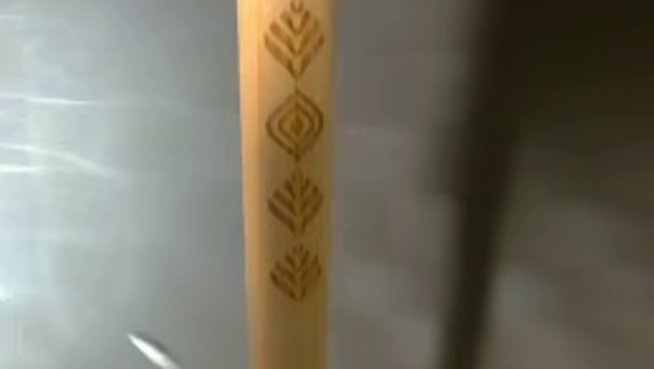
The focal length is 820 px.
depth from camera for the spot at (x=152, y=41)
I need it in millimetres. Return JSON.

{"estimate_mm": 126}

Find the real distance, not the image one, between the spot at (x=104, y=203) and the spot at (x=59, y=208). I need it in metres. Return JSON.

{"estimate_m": 0.008}

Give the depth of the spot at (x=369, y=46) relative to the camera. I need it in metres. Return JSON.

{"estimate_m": 0.126}

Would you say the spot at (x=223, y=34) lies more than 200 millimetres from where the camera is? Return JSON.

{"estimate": false}

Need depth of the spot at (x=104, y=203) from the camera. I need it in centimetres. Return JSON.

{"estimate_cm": 13.7}

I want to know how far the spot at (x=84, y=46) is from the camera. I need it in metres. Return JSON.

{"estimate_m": 0.126}

